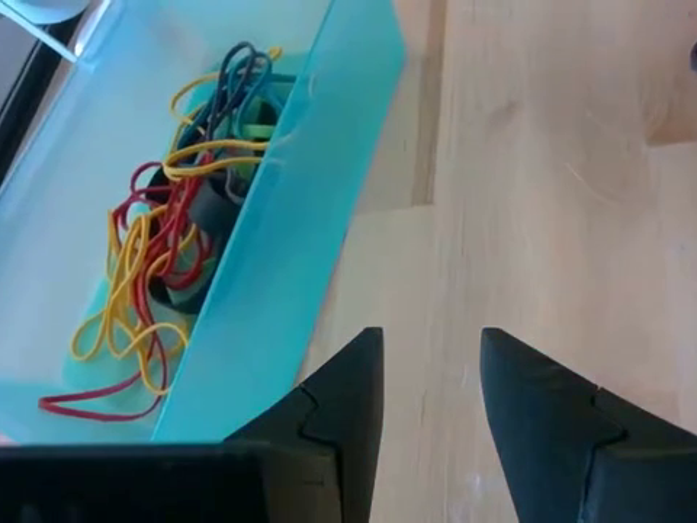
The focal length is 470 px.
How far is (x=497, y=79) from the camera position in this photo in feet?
0.722

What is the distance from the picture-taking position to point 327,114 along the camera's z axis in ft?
0.653

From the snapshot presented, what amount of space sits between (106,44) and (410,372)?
1.372 feet

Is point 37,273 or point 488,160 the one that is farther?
point 37,273

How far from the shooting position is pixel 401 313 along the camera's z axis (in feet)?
0.643

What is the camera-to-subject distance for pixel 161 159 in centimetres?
32.7

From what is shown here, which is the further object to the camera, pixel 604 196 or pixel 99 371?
pixel 99 371

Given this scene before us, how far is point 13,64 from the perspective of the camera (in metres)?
0.489

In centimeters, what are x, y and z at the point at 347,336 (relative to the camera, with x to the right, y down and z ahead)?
(0.0, 3.2, 20.4)

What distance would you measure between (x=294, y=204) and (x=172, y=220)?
85 mm

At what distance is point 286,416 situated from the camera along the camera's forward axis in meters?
0.065

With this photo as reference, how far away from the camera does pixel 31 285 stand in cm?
34.3

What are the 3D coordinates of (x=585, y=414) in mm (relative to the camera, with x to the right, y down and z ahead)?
(33, 21, 63)

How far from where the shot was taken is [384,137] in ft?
0.789

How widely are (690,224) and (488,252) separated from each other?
2.82 inches

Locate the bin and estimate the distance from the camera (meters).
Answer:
(291, 233), 0.190 meters

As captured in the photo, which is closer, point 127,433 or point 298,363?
point 298,363

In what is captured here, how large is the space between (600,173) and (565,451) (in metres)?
0.147
